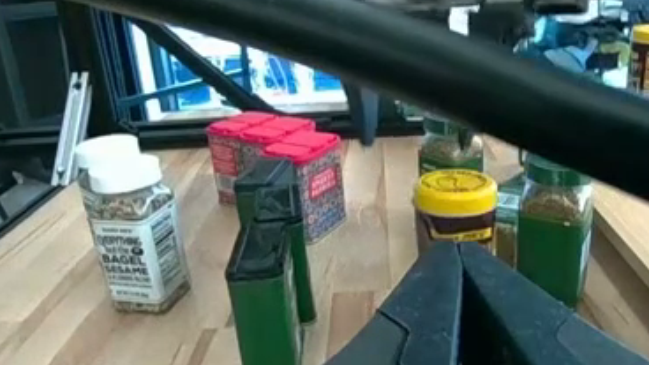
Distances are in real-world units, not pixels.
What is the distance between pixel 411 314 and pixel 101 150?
0.362 metres

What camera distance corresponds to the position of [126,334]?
0.414 meters

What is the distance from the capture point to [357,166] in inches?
26.12

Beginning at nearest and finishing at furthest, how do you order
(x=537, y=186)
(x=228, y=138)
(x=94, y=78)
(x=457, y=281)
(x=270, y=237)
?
(x=457, y=281) → (x=270, y=237) → (x=537, y=186) → (x=228, y=138) → (x=94, y=78)

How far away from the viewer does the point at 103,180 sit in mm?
395

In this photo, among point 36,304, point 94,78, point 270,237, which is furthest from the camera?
point 94,78

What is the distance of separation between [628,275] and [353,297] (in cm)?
20.5

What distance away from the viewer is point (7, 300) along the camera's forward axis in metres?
0.473

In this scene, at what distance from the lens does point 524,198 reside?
1.185 ft

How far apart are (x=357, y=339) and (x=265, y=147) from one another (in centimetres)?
47.1

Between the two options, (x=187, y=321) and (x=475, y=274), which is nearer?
(x=475, y=274)

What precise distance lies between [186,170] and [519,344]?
67.4 centimetres

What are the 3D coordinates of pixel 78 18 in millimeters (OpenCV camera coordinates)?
(-301, -203, 742)

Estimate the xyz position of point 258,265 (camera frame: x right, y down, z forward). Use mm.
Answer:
(-25, 33, 235)

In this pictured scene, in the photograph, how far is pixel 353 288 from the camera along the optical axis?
0.433 m

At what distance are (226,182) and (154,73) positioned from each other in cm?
32.6

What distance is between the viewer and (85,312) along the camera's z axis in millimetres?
444

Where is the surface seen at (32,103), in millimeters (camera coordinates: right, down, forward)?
(-1282, -356, 2704)

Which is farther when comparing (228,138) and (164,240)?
(228,138)

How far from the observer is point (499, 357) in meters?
0.071

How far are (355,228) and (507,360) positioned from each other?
452 mm

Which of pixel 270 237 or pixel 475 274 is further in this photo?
pixel 270 237

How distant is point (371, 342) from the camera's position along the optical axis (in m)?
0.067
